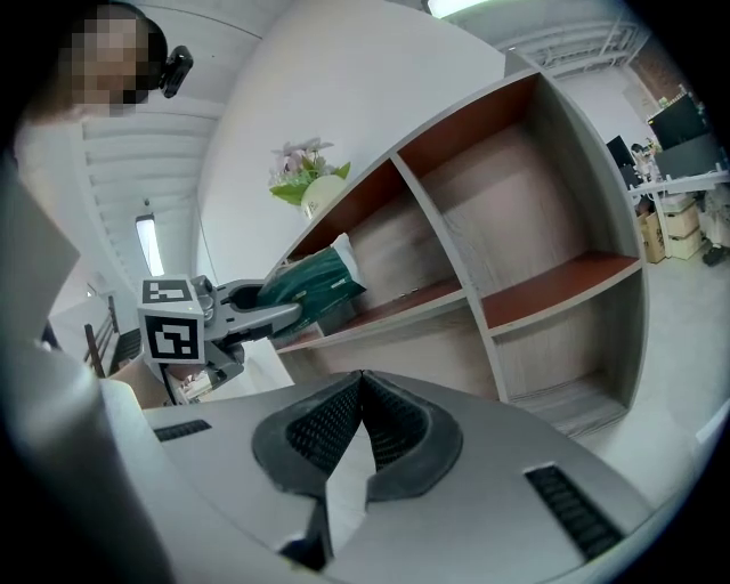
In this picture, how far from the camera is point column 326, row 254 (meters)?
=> The depth is 0.228 meters.
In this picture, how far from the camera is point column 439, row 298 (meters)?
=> The depth is 0.225 meters.
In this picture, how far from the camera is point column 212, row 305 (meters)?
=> The depth is 0.170 meters.
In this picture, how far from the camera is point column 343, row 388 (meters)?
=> The depth is 0.081 meters.
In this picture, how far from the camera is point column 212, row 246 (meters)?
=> The depth is 1.105 meters.
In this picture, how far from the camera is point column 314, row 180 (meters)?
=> The depth is 0.304 meters.
